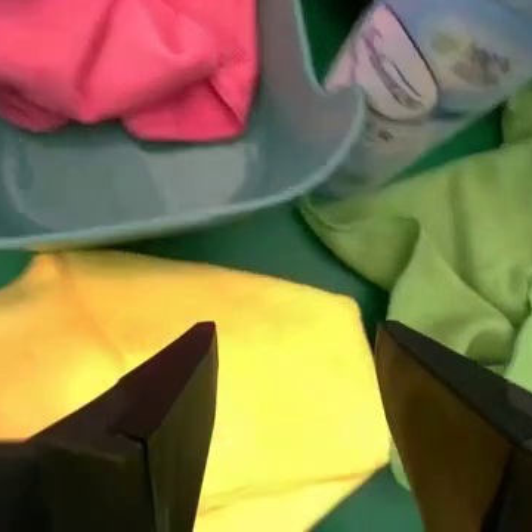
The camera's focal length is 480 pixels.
(1) Determine the lateral and vertical displacement of the end effector required to align it with the spray bottle at (448,67) in the tool frame. [m]
Solution: right by 0.050 m, then up by 0.062 m
(2) Does reaching the green towel at (522,281) mean moving the hand left or right?
Solution: right
(3) Please check if the fingers are aligned to the yellow towel at (278,362) within 0.04 m. True or false?
Solution: false
(4) Along the direction of approach, how far does the spray bottle at (448,67) lie ahead of the tips? [m]
Solution: 0.066 m
